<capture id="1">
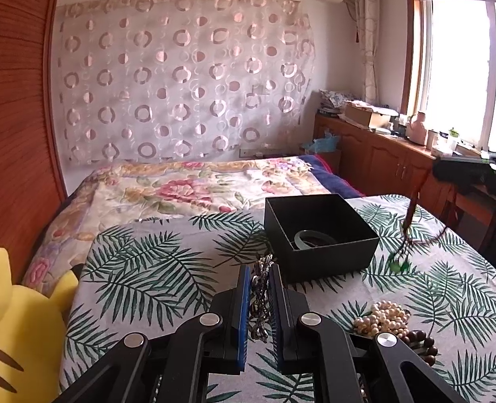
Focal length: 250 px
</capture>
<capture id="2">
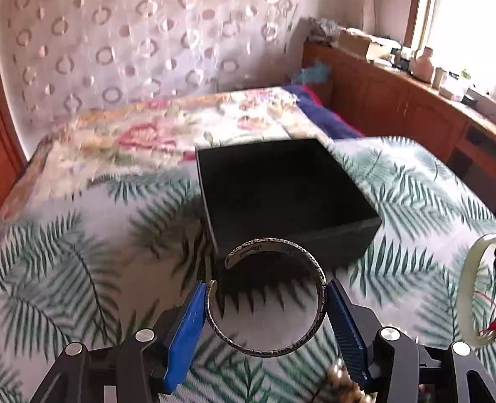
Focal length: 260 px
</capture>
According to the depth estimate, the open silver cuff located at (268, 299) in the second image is 18.9 centimeters from the camera.
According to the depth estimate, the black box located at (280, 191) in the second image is 26.9 centimeters from the camera.
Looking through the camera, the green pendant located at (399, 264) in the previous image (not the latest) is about 31.9 centimeters away.
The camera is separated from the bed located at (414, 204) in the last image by 27.5 centimeters.
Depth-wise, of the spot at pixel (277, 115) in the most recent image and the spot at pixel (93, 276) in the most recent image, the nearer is the spot at pixel (93, 276) in the most recent image.
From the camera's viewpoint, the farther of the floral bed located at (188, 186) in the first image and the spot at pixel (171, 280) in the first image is the floral bed located at (188, 186) in the first image.
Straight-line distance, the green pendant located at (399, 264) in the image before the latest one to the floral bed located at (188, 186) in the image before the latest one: 106.3 centimeters.
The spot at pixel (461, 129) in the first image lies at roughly 126.9 centimeters from the camera.
